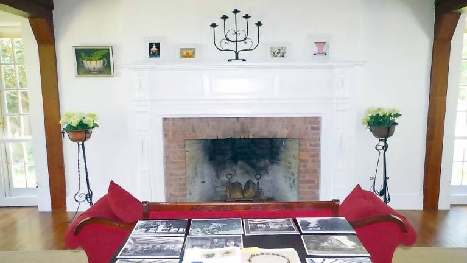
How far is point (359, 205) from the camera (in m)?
2.03
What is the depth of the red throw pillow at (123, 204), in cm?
207.2
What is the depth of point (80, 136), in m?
3.15
